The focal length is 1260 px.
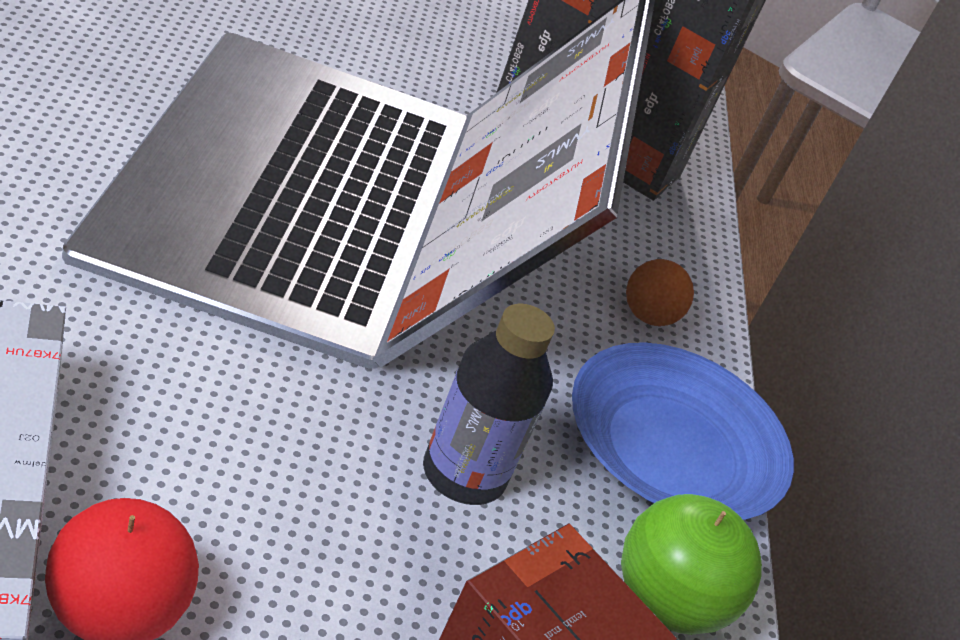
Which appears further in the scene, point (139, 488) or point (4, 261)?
point (4, 261)

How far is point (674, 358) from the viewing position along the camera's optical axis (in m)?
0.877

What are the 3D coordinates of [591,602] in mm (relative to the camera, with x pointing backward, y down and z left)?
(-639, 143, -56)

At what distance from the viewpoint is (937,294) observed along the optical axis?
1.433m

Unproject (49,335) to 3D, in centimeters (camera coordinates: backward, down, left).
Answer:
(-67.2, 0.8, 22.9)

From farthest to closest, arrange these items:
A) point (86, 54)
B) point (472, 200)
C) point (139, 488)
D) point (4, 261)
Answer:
point (86, 54) > point (472, 200) > point (4, 261) > point (139, 488)

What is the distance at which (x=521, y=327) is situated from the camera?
68.7 cm

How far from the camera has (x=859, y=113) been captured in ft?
6.621

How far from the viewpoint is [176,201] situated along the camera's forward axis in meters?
0.861

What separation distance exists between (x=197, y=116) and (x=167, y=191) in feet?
0.316

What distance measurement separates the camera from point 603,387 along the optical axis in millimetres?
845

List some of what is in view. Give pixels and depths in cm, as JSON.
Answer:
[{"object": "laptop", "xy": [365, 191], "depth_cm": 93.0}, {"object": "plate", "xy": [681, 427], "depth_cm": 85.2}]

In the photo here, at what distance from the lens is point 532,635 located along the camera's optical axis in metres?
0.613

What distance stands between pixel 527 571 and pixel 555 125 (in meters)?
0.344

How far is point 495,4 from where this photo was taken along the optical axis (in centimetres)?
123.2

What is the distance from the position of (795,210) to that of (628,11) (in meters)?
1.799

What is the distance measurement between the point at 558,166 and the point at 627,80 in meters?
0.078
